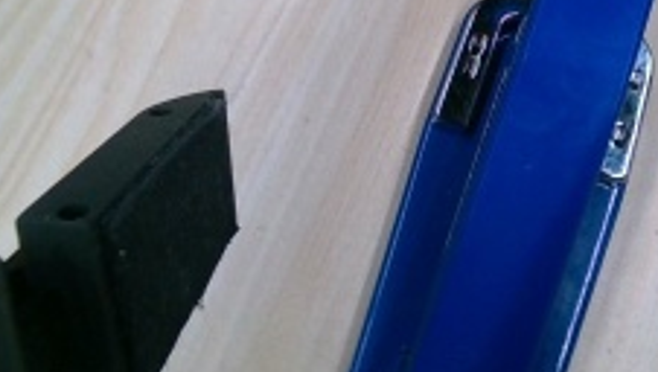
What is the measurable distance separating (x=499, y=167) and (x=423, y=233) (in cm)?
4.3

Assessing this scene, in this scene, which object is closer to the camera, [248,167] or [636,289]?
[636,289]

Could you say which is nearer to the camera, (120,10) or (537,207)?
(537,207)

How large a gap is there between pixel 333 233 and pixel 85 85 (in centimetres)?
8.7

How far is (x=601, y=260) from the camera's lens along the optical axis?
0.159 meters

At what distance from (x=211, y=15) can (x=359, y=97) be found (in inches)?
2.11

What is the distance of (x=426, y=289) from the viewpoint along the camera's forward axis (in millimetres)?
162

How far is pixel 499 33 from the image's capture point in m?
0.167

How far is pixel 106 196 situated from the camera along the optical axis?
0.076m

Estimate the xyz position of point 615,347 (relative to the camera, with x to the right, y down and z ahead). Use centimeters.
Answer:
(7.5, 4.2, 15.8)

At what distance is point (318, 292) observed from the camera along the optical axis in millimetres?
172

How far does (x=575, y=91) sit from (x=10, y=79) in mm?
163

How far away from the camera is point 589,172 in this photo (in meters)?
0.123

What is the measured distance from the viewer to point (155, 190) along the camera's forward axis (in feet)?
0.266

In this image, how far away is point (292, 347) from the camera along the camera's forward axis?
17.0 cm

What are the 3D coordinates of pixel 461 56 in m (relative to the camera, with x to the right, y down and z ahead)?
(0.037, -0.036, 0.169)

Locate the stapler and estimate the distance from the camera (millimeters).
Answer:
(531, 199), 126 millimeters

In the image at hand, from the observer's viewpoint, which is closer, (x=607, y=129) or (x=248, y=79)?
(x=607, y=129)
